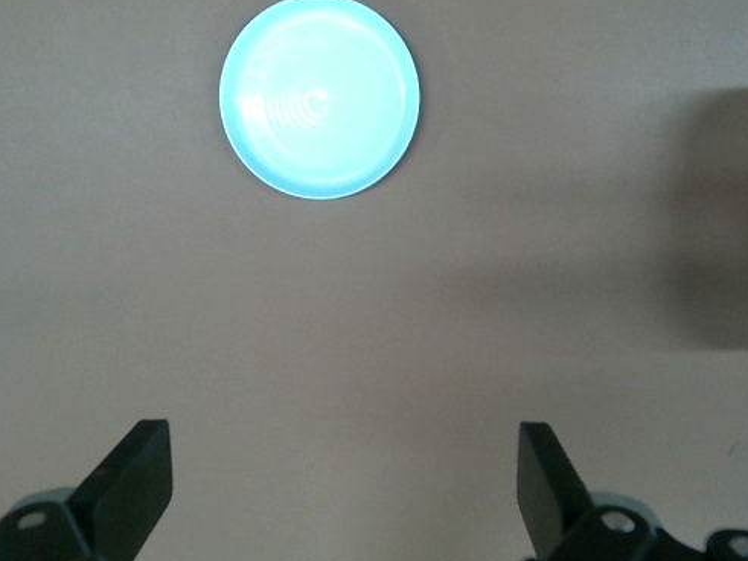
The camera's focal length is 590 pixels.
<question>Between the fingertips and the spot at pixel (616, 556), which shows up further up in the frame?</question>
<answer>The fingertips</answer>
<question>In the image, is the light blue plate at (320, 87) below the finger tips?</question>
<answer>No</answer>
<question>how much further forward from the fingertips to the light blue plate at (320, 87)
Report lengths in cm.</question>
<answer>40.8 cm</answer>
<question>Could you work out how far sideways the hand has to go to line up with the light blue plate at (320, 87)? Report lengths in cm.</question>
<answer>Left 4.7 cm</answer>
